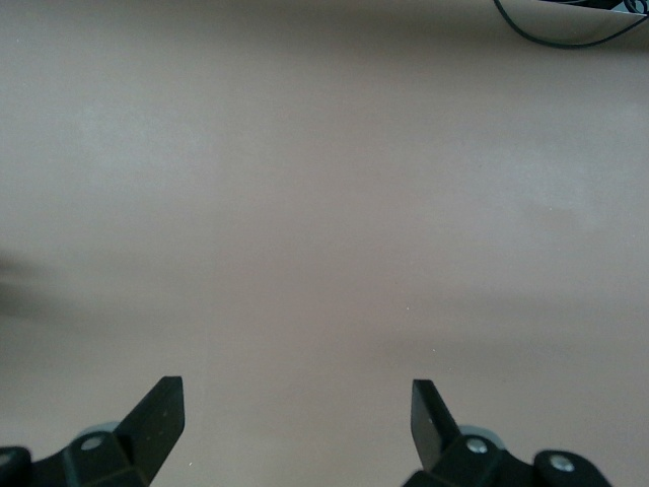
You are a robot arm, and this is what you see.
<question>What's the depth of the surface at <60, 115> in this frame? Measure in centimetres. Answer in JSON.</question>
<answer>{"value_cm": 55.9}</answer>
<question>Work out how far the surface at <441, 287> is from the camera's viewpoint. Measure in centimetres. Answer in JSON.</question>
<answer>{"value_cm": 60.1}</answer>
<question>If you stretched a string from the surface at <583, 293> straight to the surface at <327, 120>, how long would it be? Measure in centimetres. Answer in JSON.</question>
<answer>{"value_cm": 47.7}</answer>
<question>Taking 90 centimeters as the threshold, is the surface at <327, 120> beyond it from the camera? Answer in JSON.</question>
<answer>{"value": false}</answer>
<question>What's the distance from my viewpoint to the surface at <321, 138>? Measure in centimetres. Answer in JSON.</question>
<answer>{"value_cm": 57.4}</answer>
